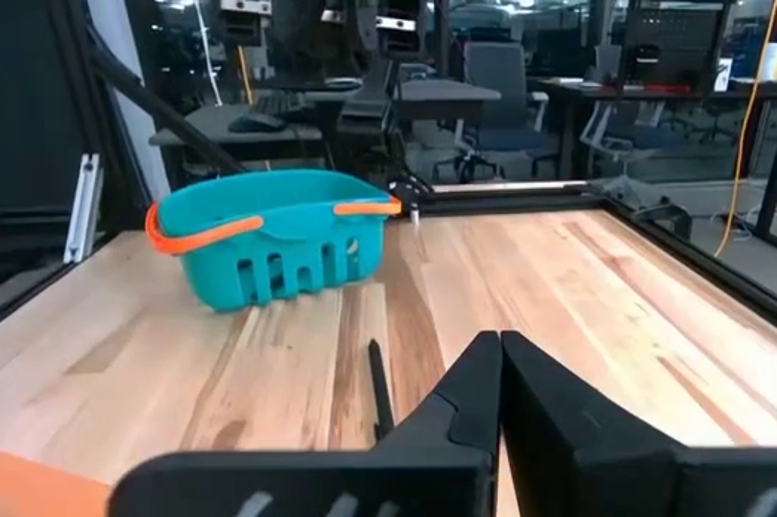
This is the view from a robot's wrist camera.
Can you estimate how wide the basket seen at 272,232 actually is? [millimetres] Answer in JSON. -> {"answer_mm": 208}
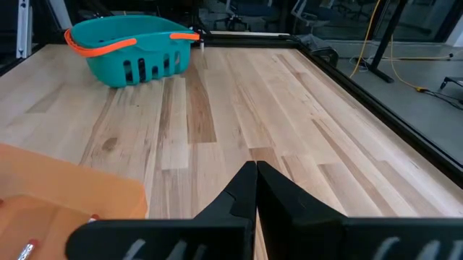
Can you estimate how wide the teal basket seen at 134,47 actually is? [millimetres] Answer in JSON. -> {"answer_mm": 216}
